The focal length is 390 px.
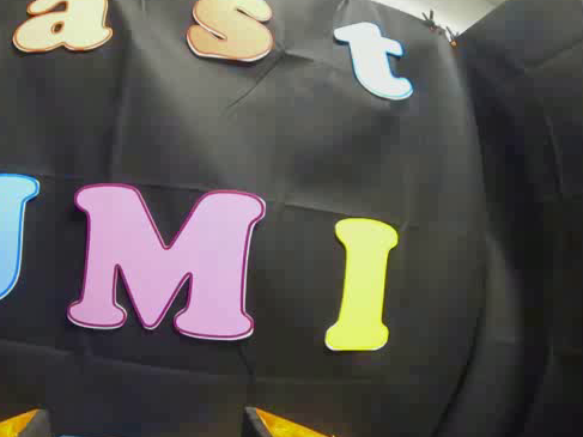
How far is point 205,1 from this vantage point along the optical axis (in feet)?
2.577

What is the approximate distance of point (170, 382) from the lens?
65.1 centimetres

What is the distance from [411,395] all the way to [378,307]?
28.8cm

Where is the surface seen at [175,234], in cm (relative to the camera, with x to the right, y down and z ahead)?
(-20.9, 3.2, 66.9)

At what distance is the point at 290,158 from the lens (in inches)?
30.45

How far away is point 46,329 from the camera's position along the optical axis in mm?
580

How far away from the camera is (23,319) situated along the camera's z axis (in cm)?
56.5

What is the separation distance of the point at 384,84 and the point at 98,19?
2.288ft

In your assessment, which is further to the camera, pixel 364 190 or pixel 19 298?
pixel 364 190

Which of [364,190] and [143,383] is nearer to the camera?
[143,383]

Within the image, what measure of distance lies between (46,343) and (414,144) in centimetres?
95.1

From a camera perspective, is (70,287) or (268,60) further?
(268,60)

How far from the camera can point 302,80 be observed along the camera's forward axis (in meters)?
0.820

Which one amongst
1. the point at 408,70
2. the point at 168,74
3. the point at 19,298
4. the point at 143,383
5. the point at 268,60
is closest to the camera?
the point at 19,298

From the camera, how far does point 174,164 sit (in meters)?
0.687

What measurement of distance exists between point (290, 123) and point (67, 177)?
46.6 cm

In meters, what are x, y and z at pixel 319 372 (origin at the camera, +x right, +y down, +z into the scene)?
(0.078, 0.353, 0.743)

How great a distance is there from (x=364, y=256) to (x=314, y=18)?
0.669m

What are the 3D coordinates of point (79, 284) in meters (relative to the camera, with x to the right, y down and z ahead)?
(-0.380, 0.136, 0.608)

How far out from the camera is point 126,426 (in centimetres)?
62.1

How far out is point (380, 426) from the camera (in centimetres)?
79.4

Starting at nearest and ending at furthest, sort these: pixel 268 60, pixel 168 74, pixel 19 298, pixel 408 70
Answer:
pixel 19 298 → pixel 168 74 → pixel 268 60 → pixel 408 70

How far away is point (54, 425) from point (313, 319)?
0.602 m
